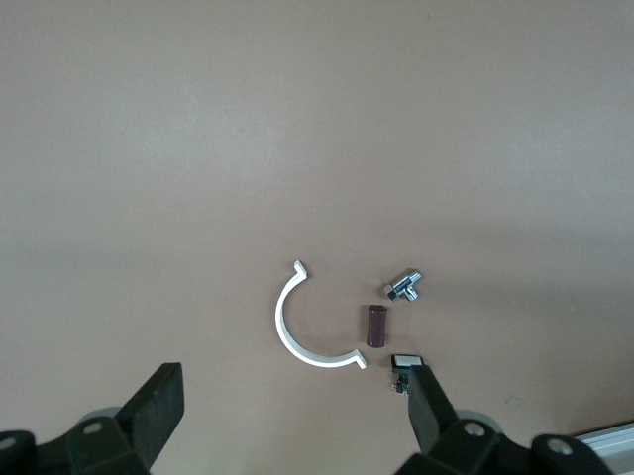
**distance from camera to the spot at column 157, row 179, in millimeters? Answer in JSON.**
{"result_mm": 603}

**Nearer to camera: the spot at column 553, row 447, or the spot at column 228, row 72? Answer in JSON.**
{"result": "spot at column 553, row 447"}

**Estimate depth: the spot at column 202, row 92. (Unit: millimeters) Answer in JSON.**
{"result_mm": 577}

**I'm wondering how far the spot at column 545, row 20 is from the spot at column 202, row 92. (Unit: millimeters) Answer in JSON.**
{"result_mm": 499}

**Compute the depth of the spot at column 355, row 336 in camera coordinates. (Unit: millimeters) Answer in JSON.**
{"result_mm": 622}

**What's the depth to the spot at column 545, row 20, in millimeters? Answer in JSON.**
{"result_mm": 529}

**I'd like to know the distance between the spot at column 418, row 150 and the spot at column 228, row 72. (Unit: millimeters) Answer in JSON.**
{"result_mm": 306}

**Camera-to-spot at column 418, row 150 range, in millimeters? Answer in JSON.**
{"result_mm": 569}

